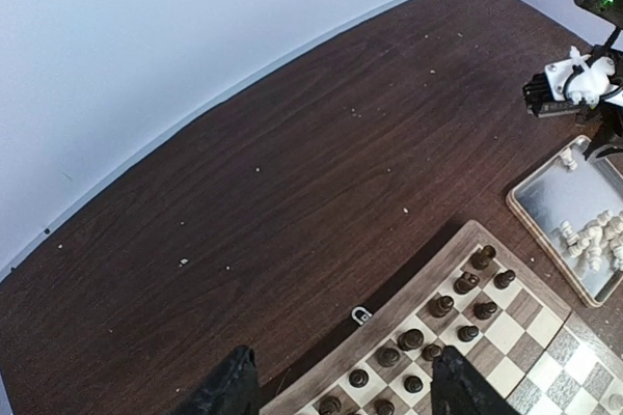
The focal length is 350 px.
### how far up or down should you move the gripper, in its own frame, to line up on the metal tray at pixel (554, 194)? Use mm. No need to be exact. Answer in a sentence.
Move 77 mm down.

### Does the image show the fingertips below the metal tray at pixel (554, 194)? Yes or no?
Yes.

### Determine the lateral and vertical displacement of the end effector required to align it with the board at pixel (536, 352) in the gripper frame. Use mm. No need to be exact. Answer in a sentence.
Adjust 178 mm right and 164 mm down.

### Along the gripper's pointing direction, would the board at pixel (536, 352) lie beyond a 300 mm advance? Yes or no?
No.

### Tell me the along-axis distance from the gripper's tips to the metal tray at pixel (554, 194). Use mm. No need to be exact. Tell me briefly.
270 mm along the approach axis.

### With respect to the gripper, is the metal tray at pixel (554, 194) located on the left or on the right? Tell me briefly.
Right, no doubt.

